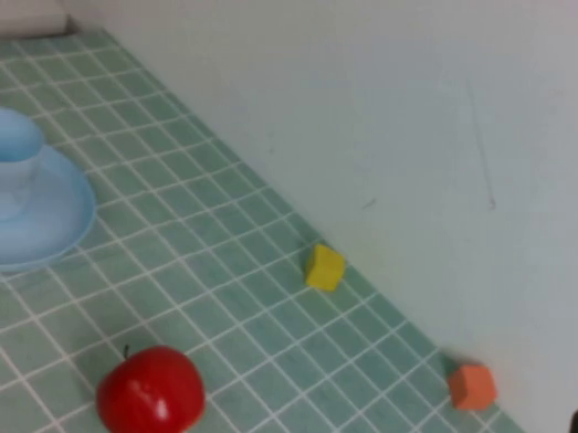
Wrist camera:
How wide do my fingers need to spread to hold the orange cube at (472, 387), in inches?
1.9 inches

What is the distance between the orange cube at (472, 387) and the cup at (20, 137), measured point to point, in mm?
516 millimetres

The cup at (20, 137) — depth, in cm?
64.1 centimetres

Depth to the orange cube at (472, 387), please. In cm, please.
71.5 centimetres

